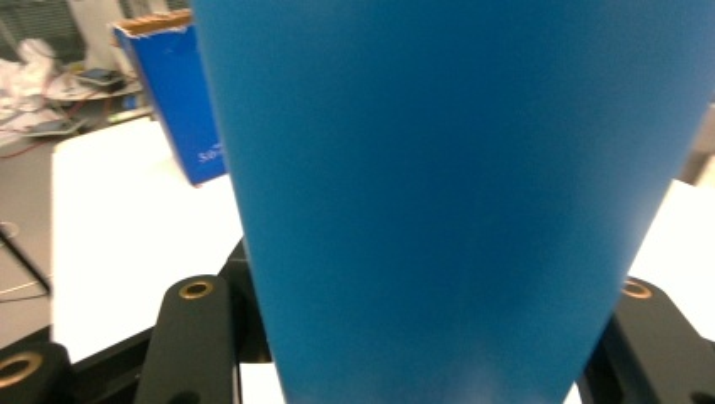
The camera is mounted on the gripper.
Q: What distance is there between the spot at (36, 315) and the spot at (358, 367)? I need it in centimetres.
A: Around 150.2 cm, point to point.
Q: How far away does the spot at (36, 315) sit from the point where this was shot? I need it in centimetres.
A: Estimated at 113.4 cm.
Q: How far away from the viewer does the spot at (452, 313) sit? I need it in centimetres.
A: Around 5.3 cm.
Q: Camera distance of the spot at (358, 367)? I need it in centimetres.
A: 6.1 cm, roughly.
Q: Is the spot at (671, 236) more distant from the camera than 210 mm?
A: Yes
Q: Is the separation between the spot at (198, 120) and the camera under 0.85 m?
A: Yes
